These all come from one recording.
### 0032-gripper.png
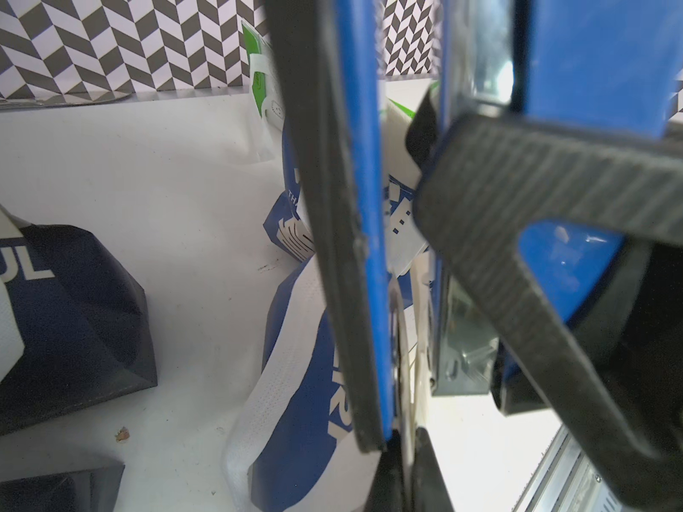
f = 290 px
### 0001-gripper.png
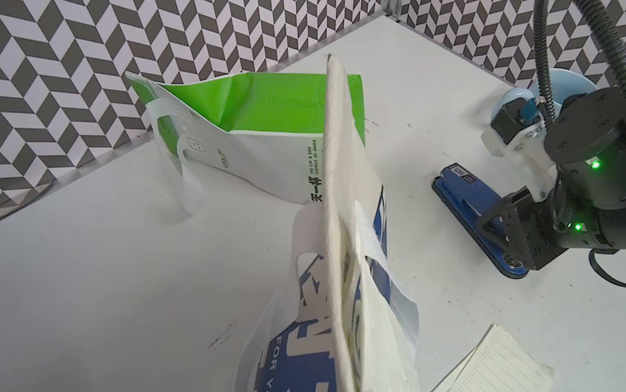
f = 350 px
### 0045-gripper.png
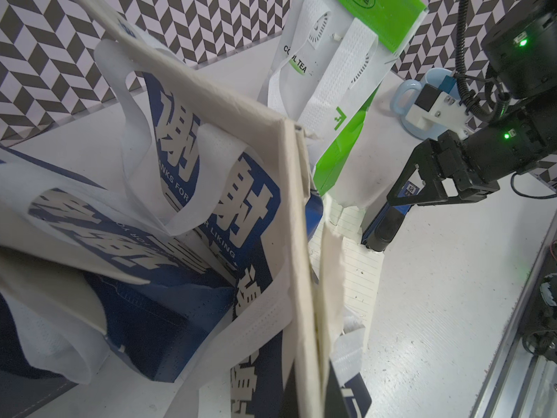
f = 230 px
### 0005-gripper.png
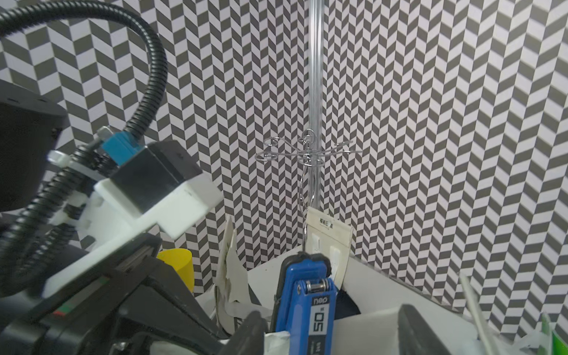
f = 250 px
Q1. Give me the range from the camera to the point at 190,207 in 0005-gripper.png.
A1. 5.4 inches

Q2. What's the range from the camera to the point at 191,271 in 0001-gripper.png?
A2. 15.7 inches

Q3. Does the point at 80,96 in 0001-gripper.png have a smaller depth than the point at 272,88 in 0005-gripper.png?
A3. yes

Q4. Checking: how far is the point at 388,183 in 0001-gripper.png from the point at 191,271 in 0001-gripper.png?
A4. 10.6 inches

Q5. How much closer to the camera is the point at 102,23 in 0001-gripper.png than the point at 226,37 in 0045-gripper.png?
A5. 4.3 inches

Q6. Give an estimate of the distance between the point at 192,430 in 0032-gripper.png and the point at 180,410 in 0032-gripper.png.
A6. 0.9 inches

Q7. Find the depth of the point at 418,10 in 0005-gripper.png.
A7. 18.7 inches

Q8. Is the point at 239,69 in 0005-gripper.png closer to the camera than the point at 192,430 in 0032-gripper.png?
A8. no

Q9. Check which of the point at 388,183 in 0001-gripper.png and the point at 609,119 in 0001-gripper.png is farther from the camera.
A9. the point at 388,183 in 0001-gripper.png

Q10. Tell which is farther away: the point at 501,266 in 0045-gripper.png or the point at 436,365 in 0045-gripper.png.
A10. the point at 501,266 in 0045-gripper.png

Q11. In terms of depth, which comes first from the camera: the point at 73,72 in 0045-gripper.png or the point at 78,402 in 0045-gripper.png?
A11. the point at 78,402 in 0045-gripper.png

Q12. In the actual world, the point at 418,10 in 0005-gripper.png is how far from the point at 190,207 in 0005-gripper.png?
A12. 22.7 inches

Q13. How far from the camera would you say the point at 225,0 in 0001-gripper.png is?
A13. 20.2 inches

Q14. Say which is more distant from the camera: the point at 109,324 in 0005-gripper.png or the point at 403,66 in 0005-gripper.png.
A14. the point at 403,66 in 0005-gripper.png

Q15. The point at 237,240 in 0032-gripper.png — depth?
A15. 16.1 inches

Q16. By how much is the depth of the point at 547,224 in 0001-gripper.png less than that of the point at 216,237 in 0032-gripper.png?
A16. 3.8 inches

